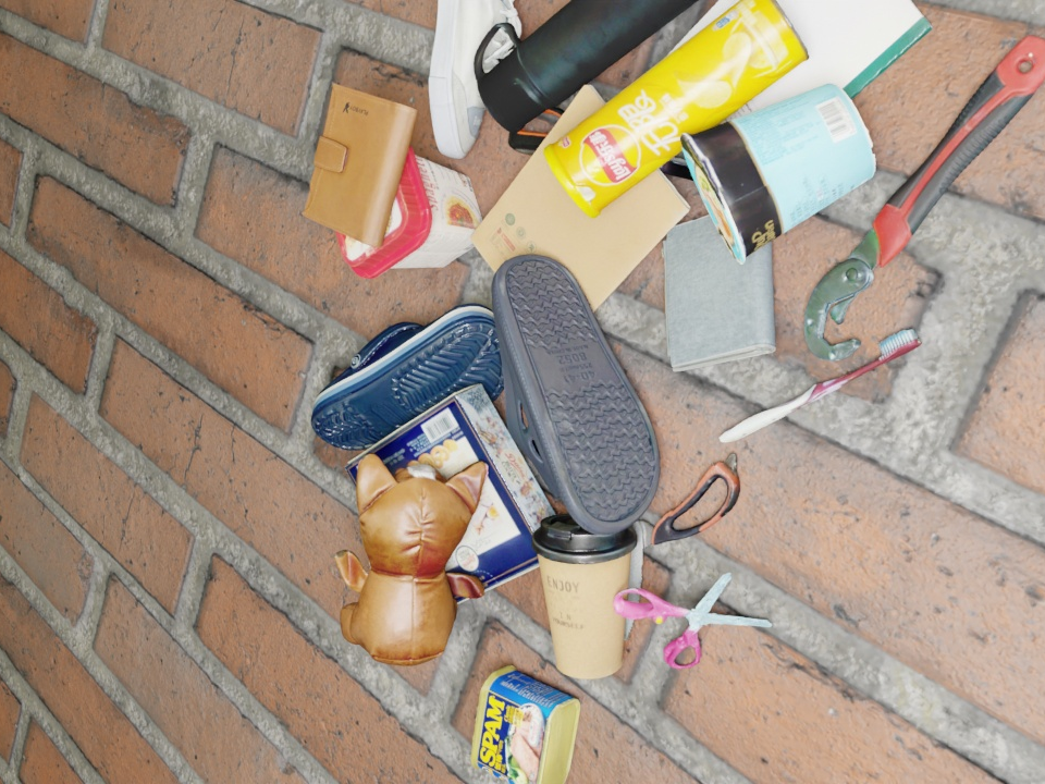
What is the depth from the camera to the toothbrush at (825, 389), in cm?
80.3
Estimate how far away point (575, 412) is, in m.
0.852
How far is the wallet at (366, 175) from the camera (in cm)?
93.2
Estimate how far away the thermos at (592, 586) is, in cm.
88.6
